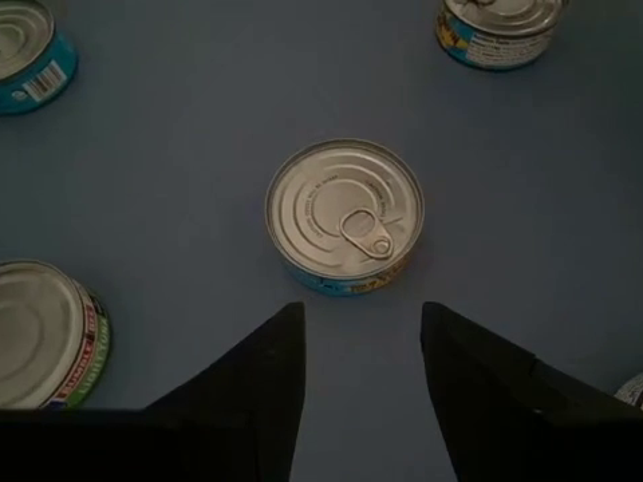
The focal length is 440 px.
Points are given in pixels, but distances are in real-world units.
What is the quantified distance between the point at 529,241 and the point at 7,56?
1.201 ft

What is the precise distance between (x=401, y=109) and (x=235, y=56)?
133 millimetres

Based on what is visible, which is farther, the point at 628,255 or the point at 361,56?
the point at 361,56

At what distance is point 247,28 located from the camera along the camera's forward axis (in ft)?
1.114

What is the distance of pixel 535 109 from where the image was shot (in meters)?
0.294

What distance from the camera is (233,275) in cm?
25.6

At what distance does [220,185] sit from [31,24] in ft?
0.616

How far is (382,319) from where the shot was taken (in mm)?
241

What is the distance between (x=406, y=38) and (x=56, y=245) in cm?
28.3

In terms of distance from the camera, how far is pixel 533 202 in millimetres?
266

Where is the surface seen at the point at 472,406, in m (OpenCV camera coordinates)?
(0.026, 0.029, 0.075)

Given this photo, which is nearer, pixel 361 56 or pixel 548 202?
pixel 548 202

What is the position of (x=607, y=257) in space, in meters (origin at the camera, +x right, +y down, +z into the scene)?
(0.165, 0.010, 0.249)

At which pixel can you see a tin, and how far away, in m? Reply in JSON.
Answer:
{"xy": [344, 213], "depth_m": 0.235}

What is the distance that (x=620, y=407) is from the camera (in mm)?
58

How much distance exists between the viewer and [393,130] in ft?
0.960

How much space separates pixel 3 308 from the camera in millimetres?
222

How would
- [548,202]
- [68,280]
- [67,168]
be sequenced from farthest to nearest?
1. [67,168]
2. [548,202]
3. [68,280]
